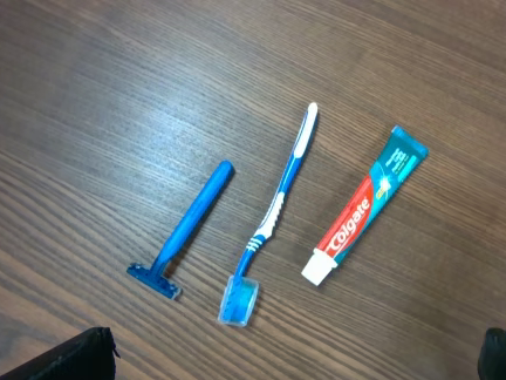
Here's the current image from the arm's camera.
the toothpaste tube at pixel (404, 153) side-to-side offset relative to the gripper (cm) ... right: 8.6
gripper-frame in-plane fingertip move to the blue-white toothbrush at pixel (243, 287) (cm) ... left: 4.2 / down: 10.5
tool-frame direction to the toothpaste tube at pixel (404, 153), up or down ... down
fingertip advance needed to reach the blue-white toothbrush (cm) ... 16.2
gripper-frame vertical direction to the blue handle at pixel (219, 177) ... down
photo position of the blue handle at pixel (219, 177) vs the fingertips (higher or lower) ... higher
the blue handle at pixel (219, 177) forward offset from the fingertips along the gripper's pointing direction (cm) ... 20.7
